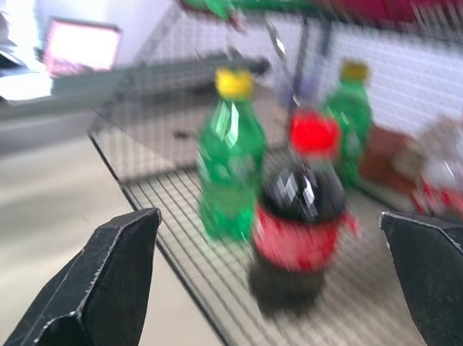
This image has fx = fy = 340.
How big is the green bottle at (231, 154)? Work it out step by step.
Actual size ≈ 15.7 cm
Endpoints: (225, 237), (238, 70)
Size in pixels = √((238 − 225)² + (237 − 70)²) = 168 px
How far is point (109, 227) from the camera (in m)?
0.080
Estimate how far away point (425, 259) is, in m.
0.082
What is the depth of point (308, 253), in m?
0.242
